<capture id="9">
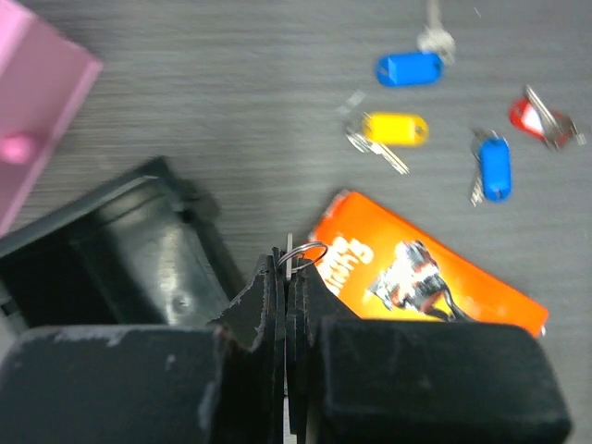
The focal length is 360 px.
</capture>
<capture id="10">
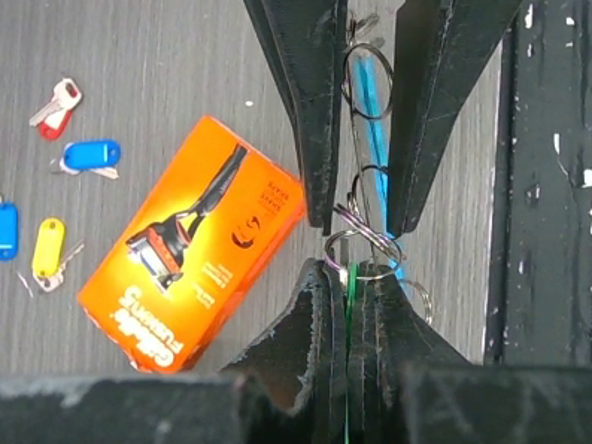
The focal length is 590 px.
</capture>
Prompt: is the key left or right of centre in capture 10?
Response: left

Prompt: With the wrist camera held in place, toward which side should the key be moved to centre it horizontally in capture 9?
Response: left

